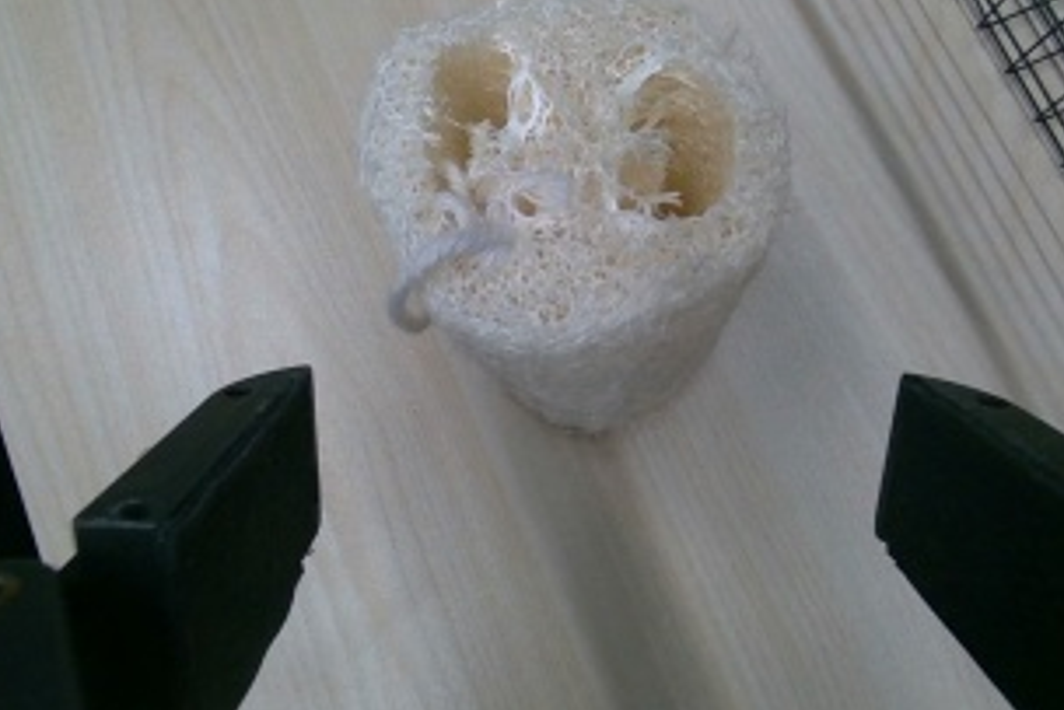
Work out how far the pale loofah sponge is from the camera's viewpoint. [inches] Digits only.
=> 4.3
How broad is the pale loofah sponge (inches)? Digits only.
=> 2.4
